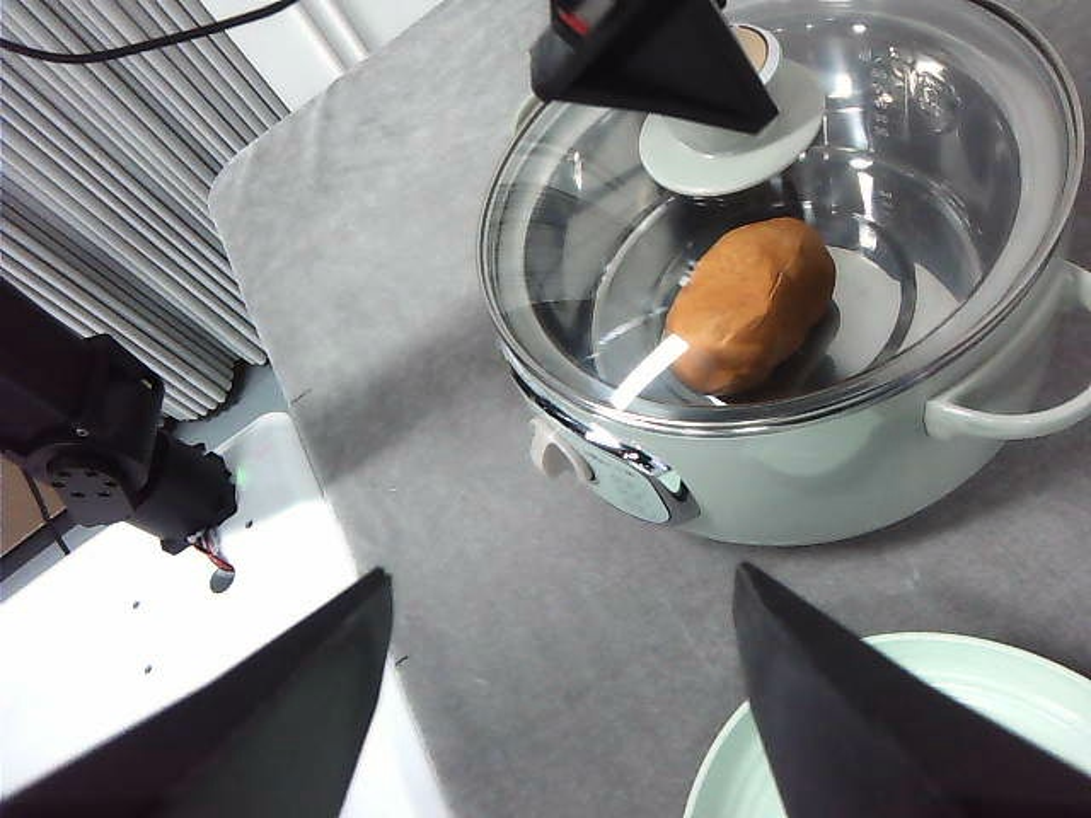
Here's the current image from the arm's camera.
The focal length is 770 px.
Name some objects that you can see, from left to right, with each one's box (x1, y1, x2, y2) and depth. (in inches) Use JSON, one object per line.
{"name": "glass pot lid", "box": [479, 0, 1082, 431], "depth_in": 13.8}
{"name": "brown bread roll", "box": [667, 218, 835, 395], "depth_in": 13.1}
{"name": "light green plate", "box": [685, 632, 1091, 818], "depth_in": 11.7}

